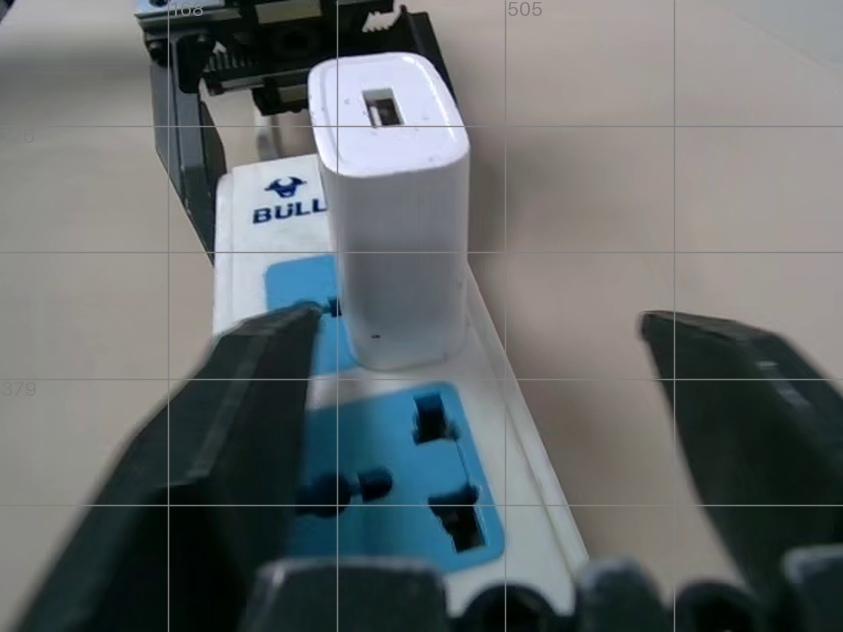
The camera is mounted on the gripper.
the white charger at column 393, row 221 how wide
about 2.3cm
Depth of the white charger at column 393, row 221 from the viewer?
about 9.9cm
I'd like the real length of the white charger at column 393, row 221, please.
about 6.2cm
